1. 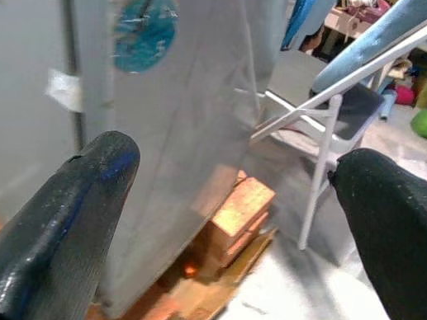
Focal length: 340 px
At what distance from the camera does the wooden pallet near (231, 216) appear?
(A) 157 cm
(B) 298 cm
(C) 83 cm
C
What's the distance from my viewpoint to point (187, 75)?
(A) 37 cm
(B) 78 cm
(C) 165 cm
A
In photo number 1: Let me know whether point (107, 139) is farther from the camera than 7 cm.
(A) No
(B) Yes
B
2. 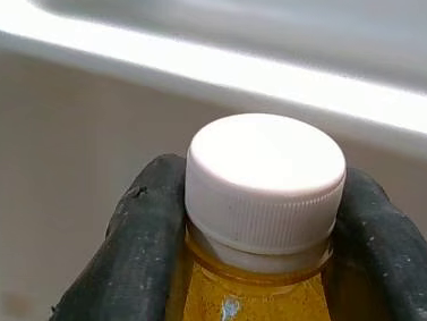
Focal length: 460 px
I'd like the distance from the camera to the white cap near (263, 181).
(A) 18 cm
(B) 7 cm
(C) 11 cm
B
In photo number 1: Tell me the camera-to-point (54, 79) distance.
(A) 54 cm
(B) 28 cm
B
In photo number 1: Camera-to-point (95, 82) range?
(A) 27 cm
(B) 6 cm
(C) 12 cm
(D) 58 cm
A
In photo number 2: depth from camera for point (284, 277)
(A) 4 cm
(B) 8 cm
B
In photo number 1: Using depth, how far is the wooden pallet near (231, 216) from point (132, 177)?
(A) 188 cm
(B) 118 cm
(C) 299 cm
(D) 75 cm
D
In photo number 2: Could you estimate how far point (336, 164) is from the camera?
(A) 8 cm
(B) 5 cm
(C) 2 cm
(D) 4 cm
A
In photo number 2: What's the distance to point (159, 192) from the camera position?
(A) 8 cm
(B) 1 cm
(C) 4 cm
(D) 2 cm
A
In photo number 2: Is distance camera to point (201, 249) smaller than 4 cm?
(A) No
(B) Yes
A
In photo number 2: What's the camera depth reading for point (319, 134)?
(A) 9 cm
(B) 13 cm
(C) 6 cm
A
